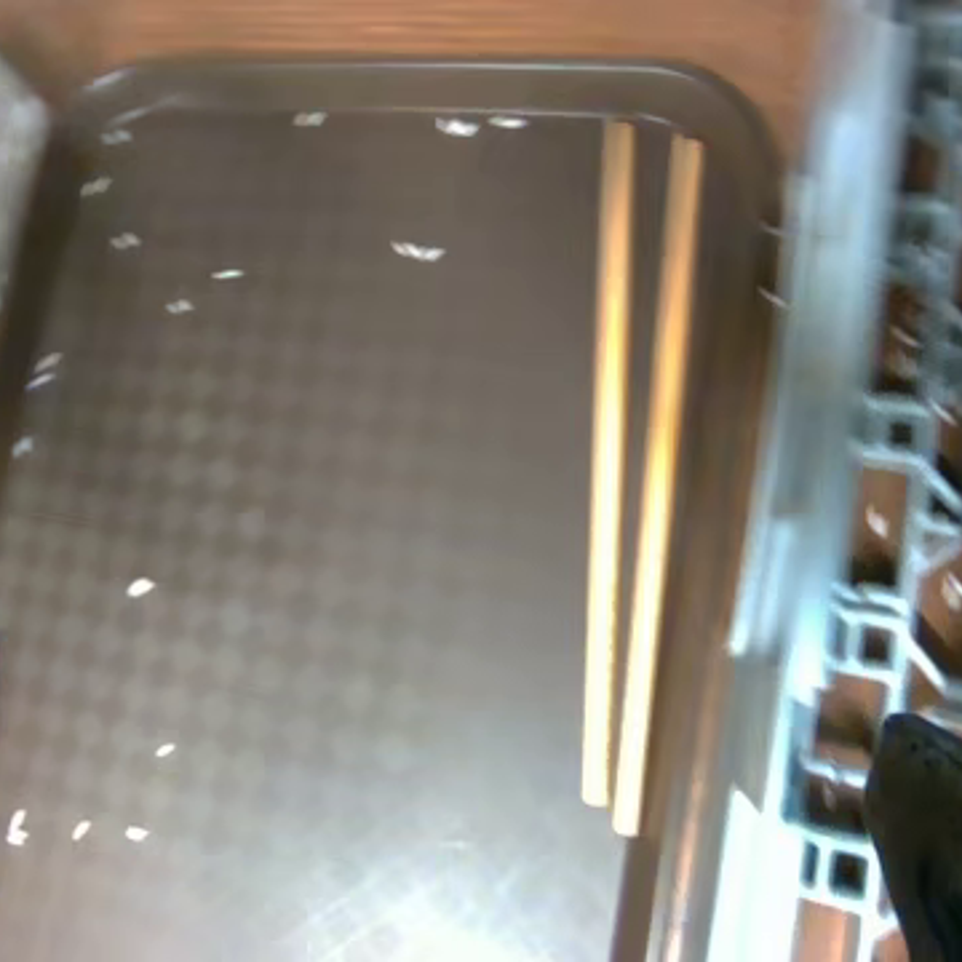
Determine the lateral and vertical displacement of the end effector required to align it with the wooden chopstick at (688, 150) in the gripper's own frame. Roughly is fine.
4 inches right, 2 inches up

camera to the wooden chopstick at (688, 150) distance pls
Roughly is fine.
approx. 12 inches

